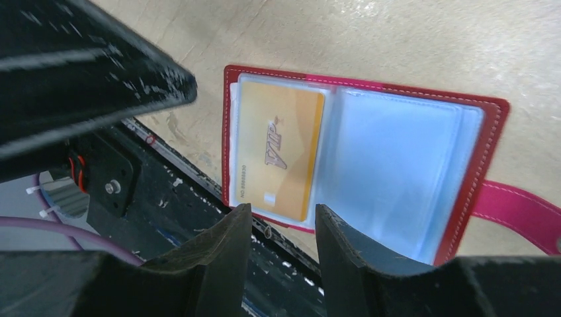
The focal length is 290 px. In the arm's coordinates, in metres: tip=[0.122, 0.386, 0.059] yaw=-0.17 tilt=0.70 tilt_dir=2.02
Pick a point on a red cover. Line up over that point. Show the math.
Red cover: at (493, 105)
Where the gripper would land: (309, 190)
Offset right in the picture ≈ 0.090 m
Offset up in the picture ≈ 0.056 m
Picture right, in the arm's axes = (cos(yaw), sin(yaw)) = (cos(-0.17), sin(-0.17)) = (0.986, -0.169)
Picture up, in the arm's axes = (-sin(yaw), cos(yaw)) = (0.169, 0.986)
Move = offset right * picture right + offset up * picture up = 0.090 * (0.986, -0.169) + 0.056 * (0.169, 0.986) = (0.098, 0.040) m
Target = tip + move = (0.122, 0.386) + (0.098, 0.040) = (0.220, 0.426) m
Length of the move = sqrt(0.098^2 + 0.040^2) = 0.106 m
Lined up before the move (within 0.02 m)? 0.106 >= 0.02, so no
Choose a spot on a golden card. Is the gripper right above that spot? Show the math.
Golden card: at (281, 110)
Where the gripper would land: (309, 190)
Offset right in the picture ≈ -0.018 m
Offset up in the picture ≈ 0.049 m
Picture right, in the arm's axes = (cos(yaw), sin(yaw)) = (cos(-0.17), sin(-0.17)) = (0.986, -0.169)
Picture up, in the arm's axes = (-sin(yaw), cos(yaw)) = (0.169, 0.986)
Move = offset right * picture right + offset up * picture up = -0.018 * (0.986, -0.169) + 0.049 * (0.169, 0.986) = (-0.009, 0.051) m
Target = tip + move = (0.122, 0.386) + (-0.009, 0.051) = (0.113, 0.437) m
Length of the move = sqrt((-0.009)^2 + 0.051^2) = 0.052 m
Lined up (within 0.02 m)? 0.052 >= 0.02, so no
